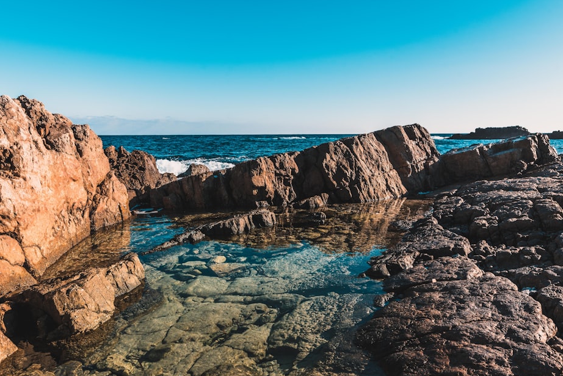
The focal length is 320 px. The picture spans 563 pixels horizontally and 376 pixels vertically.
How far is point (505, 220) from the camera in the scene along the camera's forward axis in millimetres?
9917

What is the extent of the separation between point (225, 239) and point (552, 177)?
15170mm

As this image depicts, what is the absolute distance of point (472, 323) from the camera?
17.6 ft

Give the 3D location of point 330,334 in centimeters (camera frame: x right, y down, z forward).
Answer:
(94, 279, 600)

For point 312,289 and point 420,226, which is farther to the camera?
point 420,226

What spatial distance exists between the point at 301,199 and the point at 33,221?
12.6 metres

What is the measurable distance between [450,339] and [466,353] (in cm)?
40

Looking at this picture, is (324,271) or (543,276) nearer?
(543,276)

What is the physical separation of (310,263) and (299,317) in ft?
9.89

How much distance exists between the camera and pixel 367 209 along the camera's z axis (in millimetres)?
16322

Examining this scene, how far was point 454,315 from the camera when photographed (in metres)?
5.71

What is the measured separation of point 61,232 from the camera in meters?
10.6

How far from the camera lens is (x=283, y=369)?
5.21 metres

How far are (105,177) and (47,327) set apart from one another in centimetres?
939

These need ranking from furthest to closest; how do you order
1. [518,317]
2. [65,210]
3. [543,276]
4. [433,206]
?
[433,206], [65,210], [543,276], [518,317]

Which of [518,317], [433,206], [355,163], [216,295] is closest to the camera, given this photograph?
[518,317]

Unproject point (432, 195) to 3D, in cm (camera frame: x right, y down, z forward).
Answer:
(896, 46, 1886)

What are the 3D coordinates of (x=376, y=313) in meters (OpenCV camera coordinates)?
(1.94, 2.57, 6.45)

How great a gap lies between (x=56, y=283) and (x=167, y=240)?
522 centimetres

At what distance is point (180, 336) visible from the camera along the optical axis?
6.27m

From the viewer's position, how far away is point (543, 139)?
21669 millimetres

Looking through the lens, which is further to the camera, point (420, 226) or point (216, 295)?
point (420, 226)

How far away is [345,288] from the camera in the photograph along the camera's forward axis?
25.6 ft
